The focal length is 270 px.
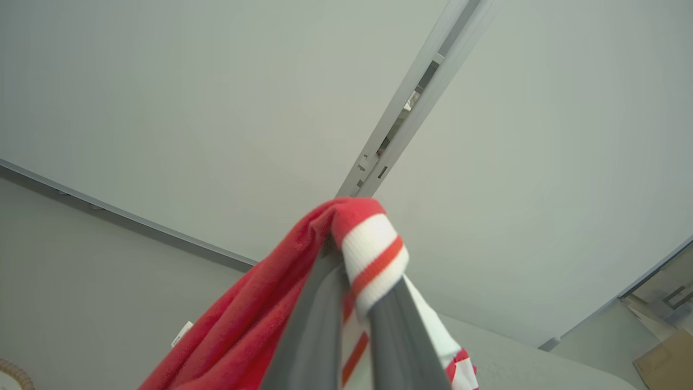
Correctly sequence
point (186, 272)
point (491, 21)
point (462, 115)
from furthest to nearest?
point (186, 272) > point (462, 115) > point (491, 21)

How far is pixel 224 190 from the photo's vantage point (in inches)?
27.09

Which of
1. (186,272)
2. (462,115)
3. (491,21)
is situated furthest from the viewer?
(186,272)

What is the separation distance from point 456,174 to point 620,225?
1.719 feet

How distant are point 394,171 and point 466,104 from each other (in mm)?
215

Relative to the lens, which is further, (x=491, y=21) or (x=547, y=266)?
(x=547, y=266)

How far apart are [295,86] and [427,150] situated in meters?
0.339

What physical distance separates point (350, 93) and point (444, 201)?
361 mm

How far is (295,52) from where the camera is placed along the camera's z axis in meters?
0.548

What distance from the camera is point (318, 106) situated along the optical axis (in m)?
0.603

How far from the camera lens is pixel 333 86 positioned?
22.95 inches

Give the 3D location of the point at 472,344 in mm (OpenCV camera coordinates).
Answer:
(250, 265, 522)

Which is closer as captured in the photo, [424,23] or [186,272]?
[424,23]

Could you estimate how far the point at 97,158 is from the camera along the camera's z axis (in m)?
0.642

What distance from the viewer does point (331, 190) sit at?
2.285ft

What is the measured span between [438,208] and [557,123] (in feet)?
1.066

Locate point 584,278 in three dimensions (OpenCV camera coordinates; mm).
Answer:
(751, 209, 813)

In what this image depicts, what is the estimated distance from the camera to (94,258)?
673 millimetres

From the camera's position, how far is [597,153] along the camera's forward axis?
624mm

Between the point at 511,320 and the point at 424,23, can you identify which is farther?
the point at 511,320

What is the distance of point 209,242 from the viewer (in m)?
0.759

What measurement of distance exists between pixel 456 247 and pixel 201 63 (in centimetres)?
78.1

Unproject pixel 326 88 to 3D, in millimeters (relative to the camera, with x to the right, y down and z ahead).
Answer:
(-48, -275, 585)
